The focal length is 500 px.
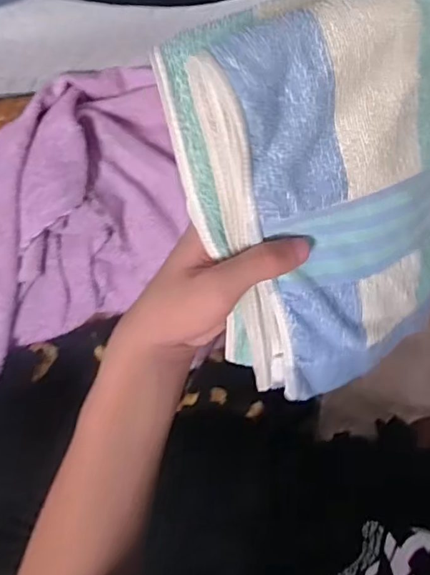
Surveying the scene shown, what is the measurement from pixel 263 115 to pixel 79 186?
429 mm

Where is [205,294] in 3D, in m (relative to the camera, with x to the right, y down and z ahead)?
(-0.002, 0.001, 0.266)

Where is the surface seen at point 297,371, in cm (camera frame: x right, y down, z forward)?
(5.3, 4.8, 31.6)

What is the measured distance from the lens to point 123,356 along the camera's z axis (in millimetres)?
318

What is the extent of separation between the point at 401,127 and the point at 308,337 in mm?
136

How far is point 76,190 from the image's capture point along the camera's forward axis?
59.7cm

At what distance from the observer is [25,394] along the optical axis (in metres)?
0.669

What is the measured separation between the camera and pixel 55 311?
66.8 centimetres

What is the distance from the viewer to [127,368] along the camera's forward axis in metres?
0.318

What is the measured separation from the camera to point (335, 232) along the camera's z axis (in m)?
0.276

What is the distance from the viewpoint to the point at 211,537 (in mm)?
565

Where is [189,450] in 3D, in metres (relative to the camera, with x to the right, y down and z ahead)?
(-0.017, 0.161, 0.592)

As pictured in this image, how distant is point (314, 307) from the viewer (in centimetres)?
29.2

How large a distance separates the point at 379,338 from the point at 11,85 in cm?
54.0

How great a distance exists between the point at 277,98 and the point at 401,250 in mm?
136

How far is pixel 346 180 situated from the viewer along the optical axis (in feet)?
0.802
